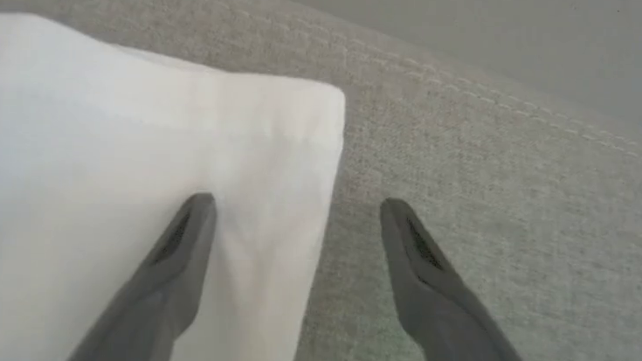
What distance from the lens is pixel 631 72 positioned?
53.3 centimetres

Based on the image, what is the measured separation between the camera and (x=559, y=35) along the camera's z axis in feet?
1.71

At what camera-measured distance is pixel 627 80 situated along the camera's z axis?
0.53m

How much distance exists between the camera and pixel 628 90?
526 millimetres
